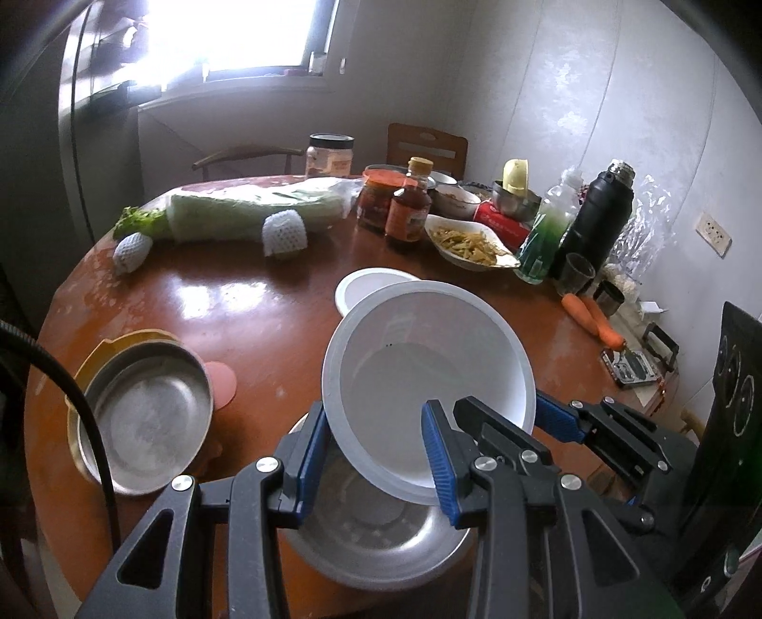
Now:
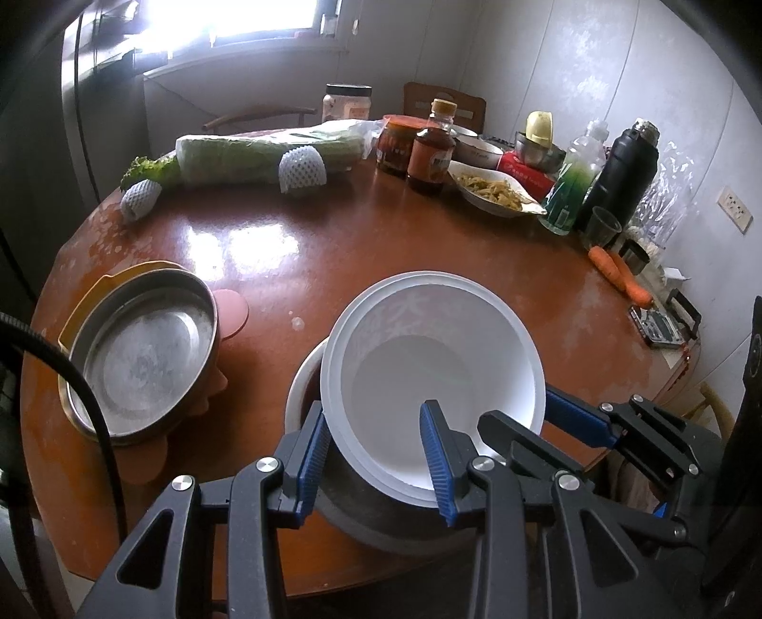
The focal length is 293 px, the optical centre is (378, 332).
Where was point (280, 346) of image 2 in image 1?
[266, 413]
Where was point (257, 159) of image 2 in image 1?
[242, 219]
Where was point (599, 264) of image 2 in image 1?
[572, 311]
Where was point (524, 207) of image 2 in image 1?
[498, 260]
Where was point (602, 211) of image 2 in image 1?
[576, 257]
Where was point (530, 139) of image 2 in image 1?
[505, 189]
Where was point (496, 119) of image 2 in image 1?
[477, 159]
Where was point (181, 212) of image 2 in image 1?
[171, 268]
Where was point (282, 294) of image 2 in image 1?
[266, 363]
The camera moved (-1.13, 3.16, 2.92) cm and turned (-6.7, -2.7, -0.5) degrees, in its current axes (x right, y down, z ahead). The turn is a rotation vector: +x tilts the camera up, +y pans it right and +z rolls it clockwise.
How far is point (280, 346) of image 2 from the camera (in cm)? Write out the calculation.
Match in image 1: (266, 413)
Lens distortion: too large to triangulate
Estimated depth ≈ 21.8 cm
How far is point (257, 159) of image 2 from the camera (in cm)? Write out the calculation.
Match in image 1: (242, 219)
Lens distortion: too large to triangulate
Estimated depth ≈ 32.4 cm
